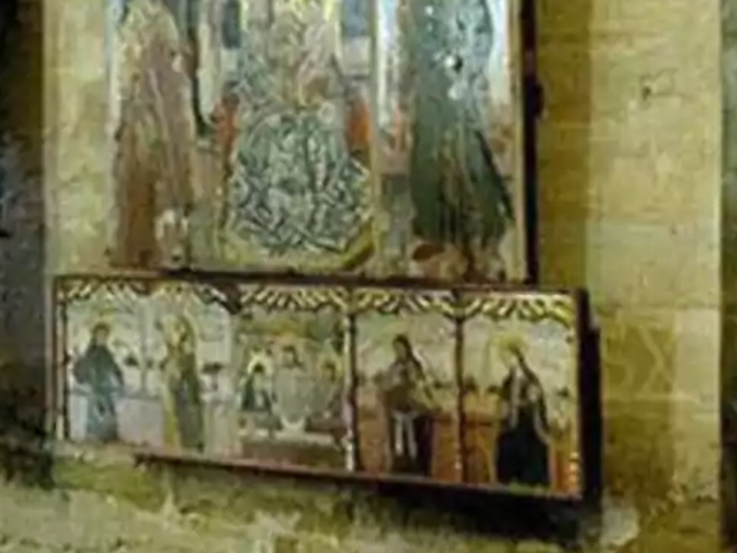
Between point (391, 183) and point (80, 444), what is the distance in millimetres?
1172

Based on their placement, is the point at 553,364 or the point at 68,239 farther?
the point at 68,239

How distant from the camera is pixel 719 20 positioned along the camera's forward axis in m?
3.79

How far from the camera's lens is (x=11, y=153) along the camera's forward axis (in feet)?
16.5

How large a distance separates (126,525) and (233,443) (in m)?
0.50

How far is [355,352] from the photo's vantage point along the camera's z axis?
13.8 feet

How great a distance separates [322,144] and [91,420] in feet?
2.99

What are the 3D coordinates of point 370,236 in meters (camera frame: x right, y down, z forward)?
(0.00, -0.08, 4.19)

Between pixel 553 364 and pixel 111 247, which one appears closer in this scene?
pixel 553 364

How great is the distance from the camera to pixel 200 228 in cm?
448

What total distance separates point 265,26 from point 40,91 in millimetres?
866

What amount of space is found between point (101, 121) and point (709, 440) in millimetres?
1715

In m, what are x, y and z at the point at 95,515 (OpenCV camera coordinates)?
(-0.64, 0.57, 4.87)

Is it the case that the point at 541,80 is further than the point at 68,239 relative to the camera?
No

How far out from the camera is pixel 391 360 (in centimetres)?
416

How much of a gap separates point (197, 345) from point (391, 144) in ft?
2.24

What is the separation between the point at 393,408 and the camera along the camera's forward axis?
4.16m

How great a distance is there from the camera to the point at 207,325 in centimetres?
446

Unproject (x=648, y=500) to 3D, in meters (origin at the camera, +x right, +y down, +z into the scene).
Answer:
(0.52, 0.42, 3.92)

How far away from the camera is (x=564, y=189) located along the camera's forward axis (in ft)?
13.2

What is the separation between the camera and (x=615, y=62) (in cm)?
395
